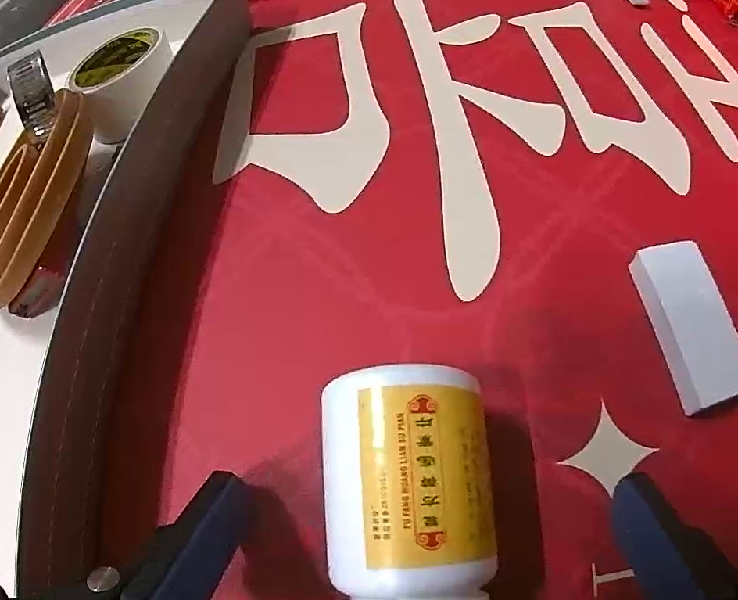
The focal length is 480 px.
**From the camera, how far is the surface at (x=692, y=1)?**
That's 20.6 centimetres.

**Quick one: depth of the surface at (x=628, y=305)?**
That's 12.5 centimetres.

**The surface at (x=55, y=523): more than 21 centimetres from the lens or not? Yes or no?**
no

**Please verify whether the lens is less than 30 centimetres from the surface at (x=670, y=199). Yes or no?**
yes

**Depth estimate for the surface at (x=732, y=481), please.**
Depth: 9.8 centimetres.

